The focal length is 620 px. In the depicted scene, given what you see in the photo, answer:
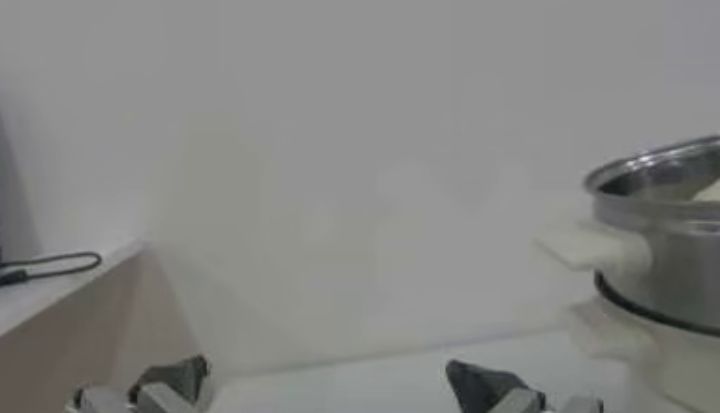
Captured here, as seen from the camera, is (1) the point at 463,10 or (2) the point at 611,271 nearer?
(2) the point at 611,271

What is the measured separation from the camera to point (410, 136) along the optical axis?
2.422 feet

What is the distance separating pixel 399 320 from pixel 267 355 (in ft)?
0.58

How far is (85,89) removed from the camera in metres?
0.76

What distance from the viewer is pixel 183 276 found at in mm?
782

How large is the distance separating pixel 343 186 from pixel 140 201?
0.26 m

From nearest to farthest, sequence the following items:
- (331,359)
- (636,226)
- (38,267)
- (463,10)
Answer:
(636,226) → (38,267) → (463,10) → (331,359)

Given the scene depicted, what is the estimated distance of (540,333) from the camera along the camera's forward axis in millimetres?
744

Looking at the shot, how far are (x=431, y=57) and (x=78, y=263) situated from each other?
0.46 meters

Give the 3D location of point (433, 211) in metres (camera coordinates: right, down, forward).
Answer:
(0.085, 0.006, 0.747)

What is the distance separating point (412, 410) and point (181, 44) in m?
0.50

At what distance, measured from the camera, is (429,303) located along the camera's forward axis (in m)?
0.76

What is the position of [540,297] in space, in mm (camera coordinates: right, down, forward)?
(211, 108, 749)

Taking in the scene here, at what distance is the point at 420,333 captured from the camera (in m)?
0.77

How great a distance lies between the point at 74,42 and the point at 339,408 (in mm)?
552

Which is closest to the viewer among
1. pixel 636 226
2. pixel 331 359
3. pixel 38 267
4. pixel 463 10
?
pixel 636 226

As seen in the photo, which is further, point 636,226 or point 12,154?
point 12,154

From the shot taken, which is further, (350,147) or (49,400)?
(49,400)

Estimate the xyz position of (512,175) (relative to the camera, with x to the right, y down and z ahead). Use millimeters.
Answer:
(174, -35, 734)

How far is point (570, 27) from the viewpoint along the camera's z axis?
0.71 m

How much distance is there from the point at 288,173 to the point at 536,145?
29.1 centimetres

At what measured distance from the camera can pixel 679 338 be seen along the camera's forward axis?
36.6cm

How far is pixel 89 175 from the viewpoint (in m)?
0.78
